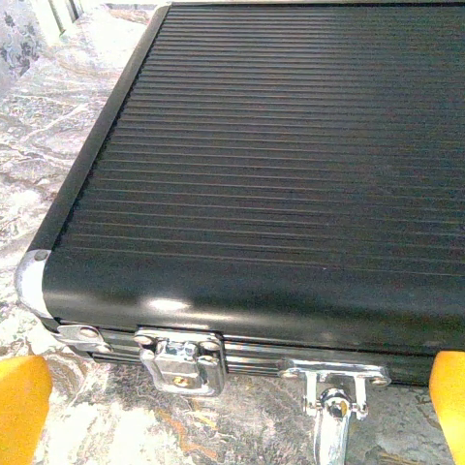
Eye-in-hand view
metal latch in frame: YES
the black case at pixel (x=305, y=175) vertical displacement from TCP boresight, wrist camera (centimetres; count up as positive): +3.4
